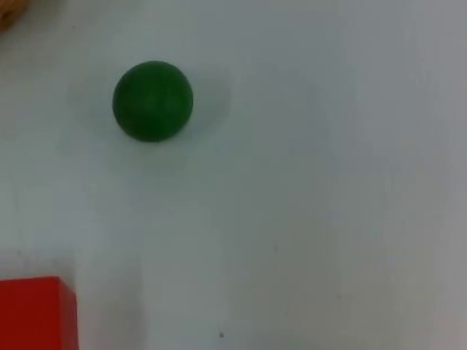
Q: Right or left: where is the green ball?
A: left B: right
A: A: left
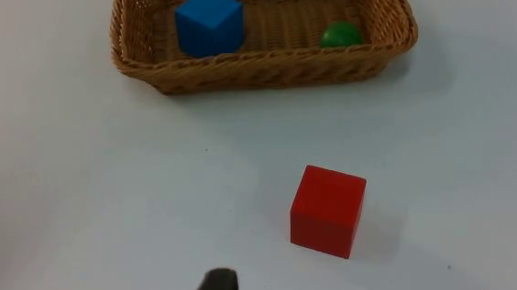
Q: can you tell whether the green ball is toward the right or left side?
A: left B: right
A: B: right
